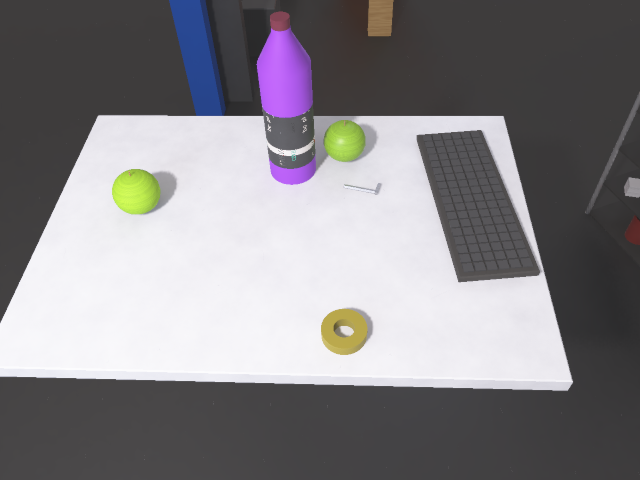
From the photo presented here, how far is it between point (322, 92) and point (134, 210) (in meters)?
1.69

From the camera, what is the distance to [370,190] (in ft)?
3.50

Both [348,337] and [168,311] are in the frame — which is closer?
[348,337]

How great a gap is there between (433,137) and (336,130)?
202mm

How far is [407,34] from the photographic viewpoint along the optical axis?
9.361ft

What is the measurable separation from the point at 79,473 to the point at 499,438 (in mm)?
1098

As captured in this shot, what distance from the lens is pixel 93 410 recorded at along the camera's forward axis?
1623 millimetres

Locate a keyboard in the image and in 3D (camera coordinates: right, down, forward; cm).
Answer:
(475,208), at (27.1, -5.5, 101.5)

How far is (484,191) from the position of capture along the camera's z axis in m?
1.04

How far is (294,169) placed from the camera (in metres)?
1.06

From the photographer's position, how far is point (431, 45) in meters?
2.78

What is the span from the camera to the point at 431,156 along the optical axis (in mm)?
1107

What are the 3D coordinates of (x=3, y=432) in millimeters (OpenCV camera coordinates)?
(-862, 525, 1589)

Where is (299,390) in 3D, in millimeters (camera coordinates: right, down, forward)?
(-58, 424, 1642)

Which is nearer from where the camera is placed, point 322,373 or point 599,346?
point 322,373

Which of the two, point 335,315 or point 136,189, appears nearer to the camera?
point 335,315

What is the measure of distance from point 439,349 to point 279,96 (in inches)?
18.49

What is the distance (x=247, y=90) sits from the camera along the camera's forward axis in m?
2.49
